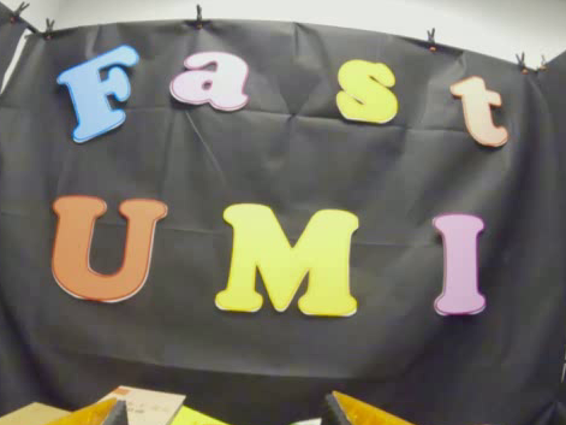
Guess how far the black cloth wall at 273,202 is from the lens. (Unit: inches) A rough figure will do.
40 inches
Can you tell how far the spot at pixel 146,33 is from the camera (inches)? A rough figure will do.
46 inches
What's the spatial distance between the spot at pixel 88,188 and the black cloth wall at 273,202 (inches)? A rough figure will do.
21 inches
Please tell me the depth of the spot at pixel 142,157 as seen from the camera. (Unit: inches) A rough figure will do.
42 inches
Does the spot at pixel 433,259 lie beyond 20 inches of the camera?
Yes
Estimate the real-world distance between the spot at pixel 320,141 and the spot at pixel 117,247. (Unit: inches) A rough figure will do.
25 inches
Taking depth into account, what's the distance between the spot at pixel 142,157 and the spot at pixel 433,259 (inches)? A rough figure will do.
34 inches
